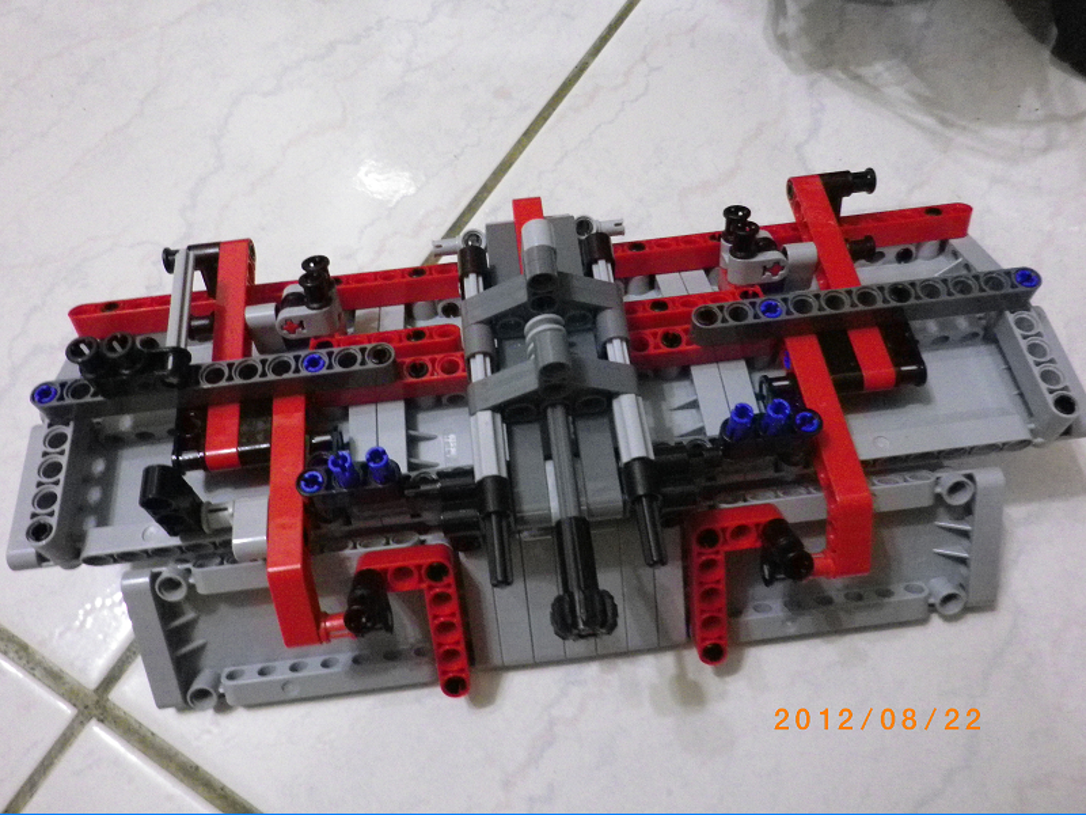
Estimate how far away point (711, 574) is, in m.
0.21
